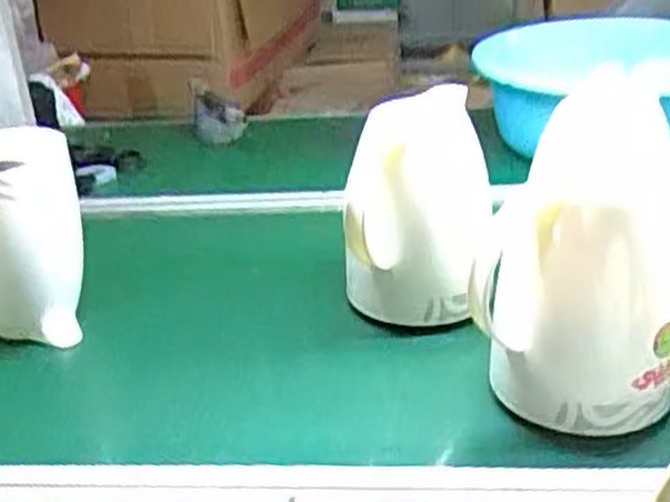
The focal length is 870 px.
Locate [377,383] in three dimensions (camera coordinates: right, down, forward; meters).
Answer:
(0.040, 0.125, 0.823)

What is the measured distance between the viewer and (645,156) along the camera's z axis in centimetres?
93.5

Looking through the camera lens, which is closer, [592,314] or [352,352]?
[592,314]

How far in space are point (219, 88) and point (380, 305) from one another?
1.651ft

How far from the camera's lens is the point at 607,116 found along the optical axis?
2.925 feet

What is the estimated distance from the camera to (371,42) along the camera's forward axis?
1322 mm

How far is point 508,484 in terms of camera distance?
0.678 m

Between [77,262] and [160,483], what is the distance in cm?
31.2

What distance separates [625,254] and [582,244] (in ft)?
0.113

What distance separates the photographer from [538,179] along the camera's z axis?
95.3 cm

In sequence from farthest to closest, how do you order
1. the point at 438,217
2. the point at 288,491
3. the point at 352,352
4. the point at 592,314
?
1. the point at 438,217
2. the point at 352,352
3. the point at 592,314
4. the point at 288,491

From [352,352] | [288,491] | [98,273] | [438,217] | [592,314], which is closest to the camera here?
[288,491]

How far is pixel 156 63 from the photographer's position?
1173mm

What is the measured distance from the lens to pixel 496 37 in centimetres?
107.1

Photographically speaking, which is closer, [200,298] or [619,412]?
[619,412]

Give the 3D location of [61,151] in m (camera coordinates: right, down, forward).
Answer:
(-0.264, -0.096, 0.833)

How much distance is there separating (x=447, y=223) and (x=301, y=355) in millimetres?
340

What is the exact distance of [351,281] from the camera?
85.0 cm

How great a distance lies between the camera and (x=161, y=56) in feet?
3.776

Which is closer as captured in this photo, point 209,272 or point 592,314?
point 592,314

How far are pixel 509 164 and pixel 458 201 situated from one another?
27.1 centimetres

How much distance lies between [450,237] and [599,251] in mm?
434

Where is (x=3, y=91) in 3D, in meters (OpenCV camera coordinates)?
(-0.435, -0.210, 1.131)
